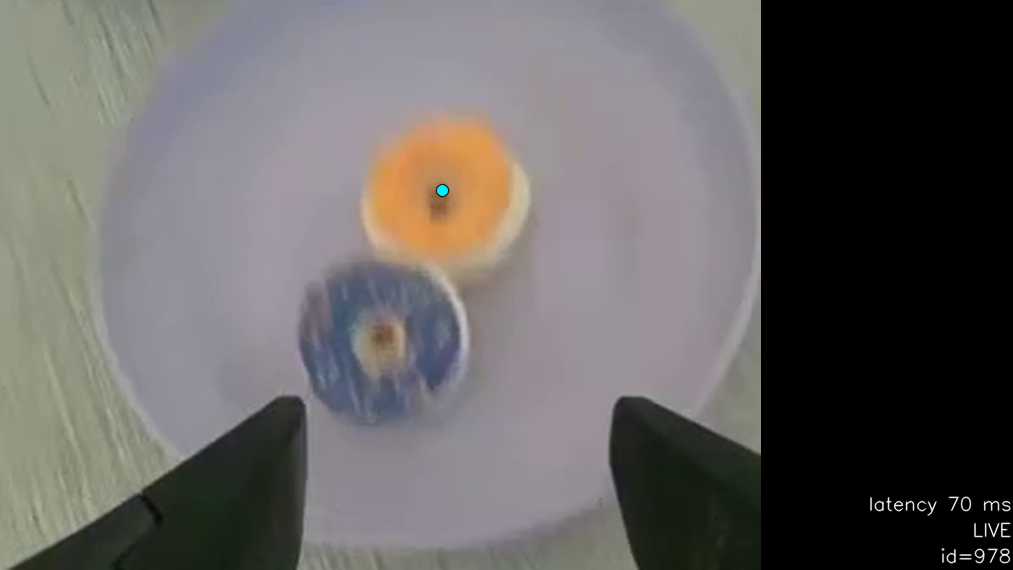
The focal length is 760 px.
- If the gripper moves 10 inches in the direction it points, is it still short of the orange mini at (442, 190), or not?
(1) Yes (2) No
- (2) No
